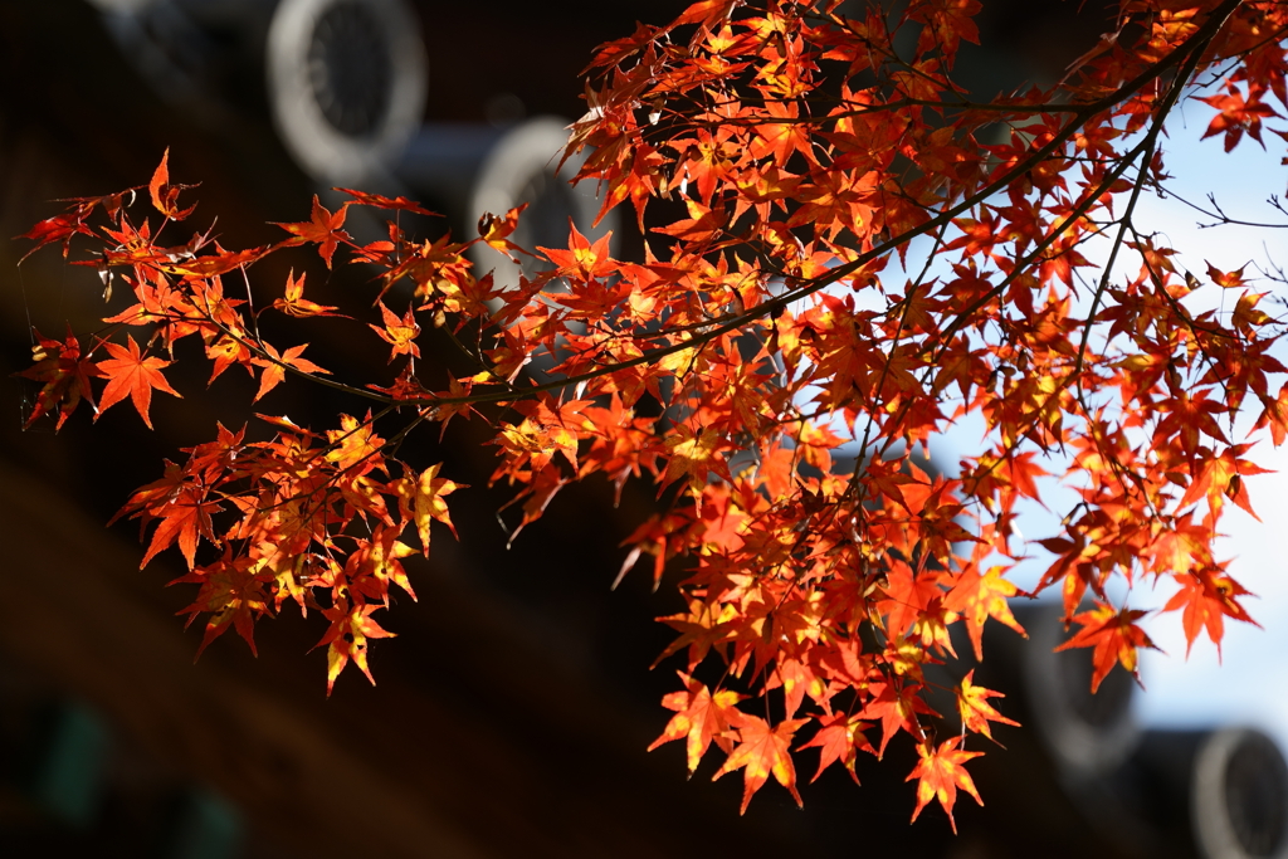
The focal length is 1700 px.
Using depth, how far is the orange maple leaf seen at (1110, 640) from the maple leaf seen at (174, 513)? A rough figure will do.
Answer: 52 centimetres
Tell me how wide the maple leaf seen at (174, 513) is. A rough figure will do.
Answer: 5 centimetres
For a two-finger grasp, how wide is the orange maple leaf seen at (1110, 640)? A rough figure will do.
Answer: 5 centimetres
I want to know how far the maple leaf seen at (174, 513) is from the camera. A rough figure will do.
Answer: 87 centimetres
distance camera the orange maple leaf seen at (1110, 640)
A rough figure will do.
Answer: 97 centimetres
